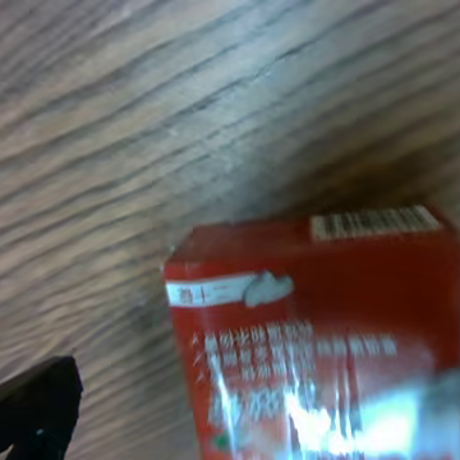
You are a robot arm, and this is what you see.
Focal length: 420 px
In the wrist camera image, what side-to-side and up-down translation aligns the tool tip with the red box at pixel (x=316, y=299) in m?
right by 0.011, up by 0.015
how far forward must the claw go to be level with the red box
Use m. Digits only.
0.010
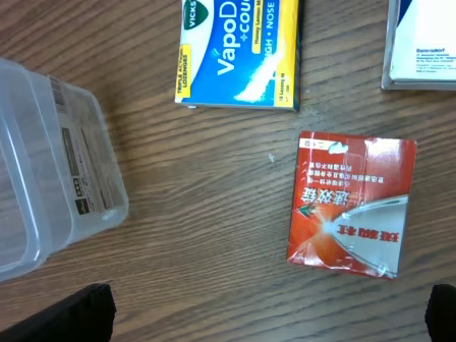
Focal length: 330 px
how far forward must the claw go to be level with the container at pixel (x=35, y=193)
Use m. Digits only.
0.079
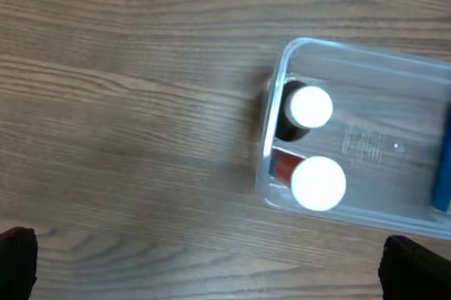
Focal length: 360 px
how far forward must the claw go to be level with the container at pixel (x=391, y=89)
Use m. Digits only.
0.282
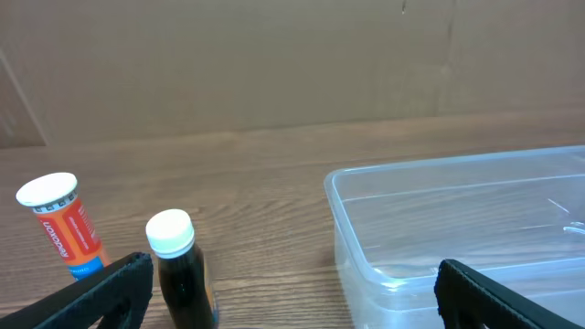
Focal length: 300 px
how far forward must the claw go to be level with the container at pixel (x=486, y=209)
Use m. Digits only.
0.208
